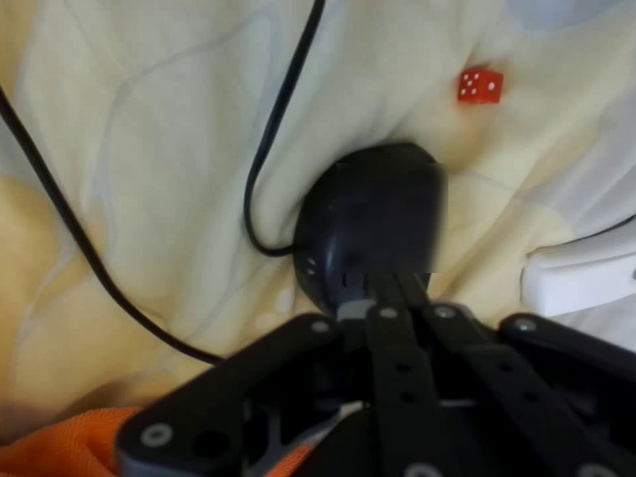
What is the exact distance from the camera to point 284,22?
8.07 inches

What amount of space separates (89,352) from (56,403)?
3.4 cm

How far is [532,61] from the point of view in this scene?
0.830ft

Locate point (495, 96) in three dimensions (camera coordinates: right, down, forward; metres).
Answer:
(0.089, -0.071, 0.249)

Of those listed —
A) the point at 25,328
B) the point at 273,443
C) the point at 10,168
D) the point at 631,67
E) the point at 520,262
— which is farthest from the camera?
the point at 520,262

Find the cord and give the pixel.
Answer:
[281, 105]

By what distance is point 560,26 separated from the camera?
24.9 centimetres

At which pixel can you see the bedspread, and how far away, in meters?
[186,146], 0.213 meters

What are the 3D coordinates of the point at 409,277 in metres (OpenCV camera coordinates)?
(0.028, 0.012, 0.153)

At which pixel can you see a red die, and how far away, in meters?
(480, 86), 0.246 meters

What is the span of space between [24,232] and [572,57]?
0.912ft

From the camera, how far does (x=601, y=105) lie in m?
0.275

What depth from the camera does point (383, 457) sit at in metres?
0.073

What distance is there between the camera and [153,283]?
0.772ft

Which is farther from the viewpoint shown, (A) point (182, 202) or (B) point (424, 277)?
(B) point (424, 277)

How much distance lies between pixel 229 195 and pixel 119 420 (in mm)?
125

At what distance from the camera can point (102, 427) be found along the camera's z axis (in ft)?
0.773

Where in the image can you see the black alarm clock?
(354, 212)

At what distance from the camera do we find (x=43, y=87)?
7.32 inches

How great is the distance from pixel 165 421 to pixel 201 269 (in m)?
0.157

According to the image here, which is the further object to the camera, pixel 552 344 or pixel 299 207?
pixel 299 207
